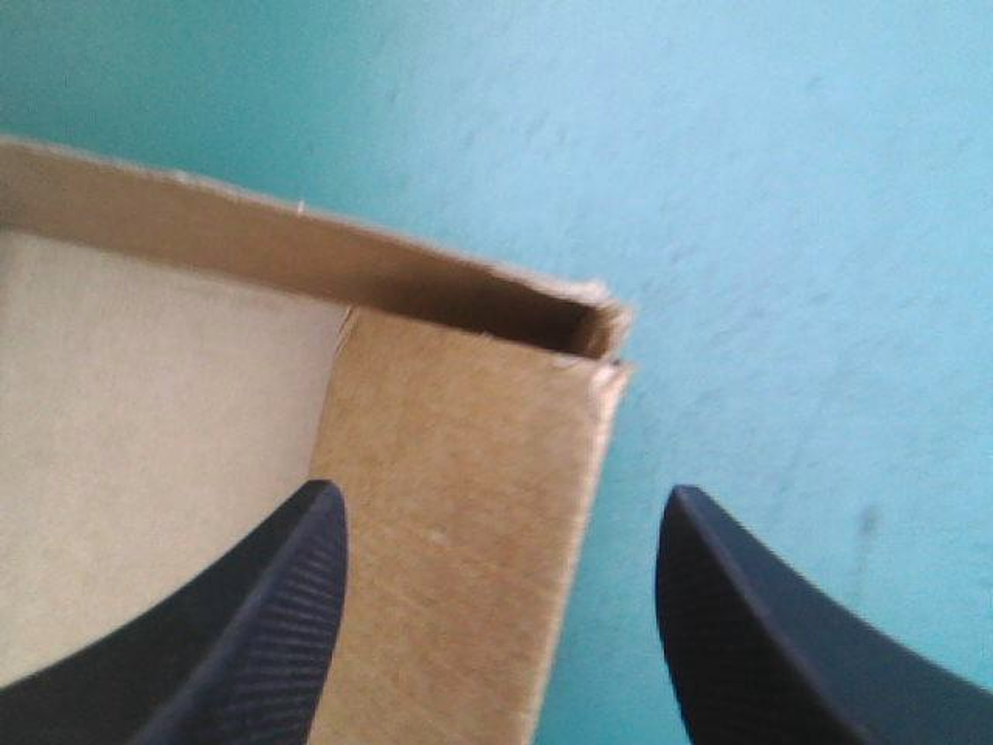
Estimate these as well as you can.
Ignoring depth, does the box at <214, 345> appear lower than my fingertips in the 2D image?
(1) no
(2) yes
1
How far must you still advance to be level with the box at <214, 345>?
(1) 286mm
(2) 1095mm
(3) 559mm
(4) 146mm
4
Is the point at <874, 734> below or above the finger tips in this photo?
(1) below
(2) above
1
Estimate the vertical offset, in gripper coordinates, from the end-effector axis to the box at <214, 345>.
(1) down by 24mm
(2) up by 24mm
1
